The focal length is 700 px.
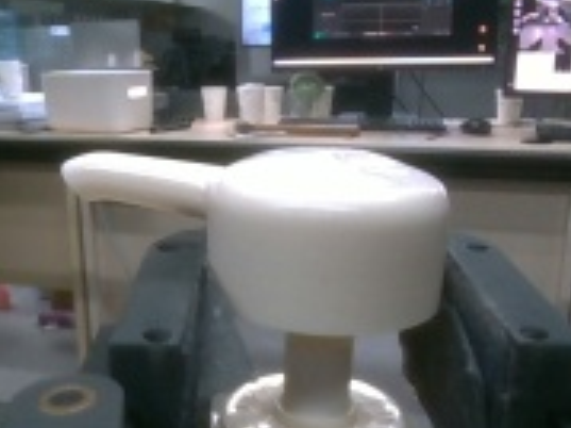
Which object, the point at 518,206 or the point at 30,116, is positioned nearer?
the point at 518,206

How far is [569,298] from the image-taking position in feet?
5.276

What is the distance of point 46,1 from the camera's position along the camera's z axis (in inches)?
182.42

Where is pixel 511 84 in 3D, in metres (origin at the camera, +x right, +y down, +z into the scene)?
(0.580, -0.331, 1.825)

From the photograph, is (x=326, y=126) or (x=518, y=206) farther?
(x=326, y=126)

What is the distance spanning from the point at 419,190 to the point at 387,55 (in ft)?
6.261

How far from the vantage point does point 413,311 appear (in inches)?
3.36

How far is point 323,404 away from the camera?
89 millimetres

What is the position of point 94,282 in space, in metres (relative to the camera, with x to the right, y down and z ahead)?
(-0.513, 0.184, 1.828)

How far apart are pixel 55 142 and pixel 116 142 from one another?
10.3 centimetres

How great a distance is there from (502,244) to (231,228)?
1611 mm

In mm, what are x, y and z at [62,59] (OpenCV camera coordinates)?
(-1534, -1058, 4716)

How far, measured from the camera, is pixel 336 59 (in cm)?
195.7

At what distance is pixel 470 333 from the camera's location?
8.6 cm

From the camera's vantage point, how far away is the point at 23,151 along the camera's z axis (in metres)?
1.191

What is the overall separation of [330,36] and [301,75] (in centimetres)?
13.8

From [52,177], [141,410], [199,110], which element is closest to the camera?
[141,410]

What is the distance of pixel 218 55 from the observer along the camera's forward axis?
4666 millimetres

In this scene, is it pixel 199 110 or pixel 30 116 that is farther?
pixel 199 110

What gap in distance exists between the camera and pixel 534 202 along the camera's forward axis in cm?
157.1

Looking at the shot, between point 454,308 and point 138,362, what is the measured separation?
0.137 feet

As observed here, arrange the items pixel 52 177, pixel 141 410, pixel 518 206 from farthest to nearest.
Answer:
pixel 52 177, pixel 518 206, pixel 141 410
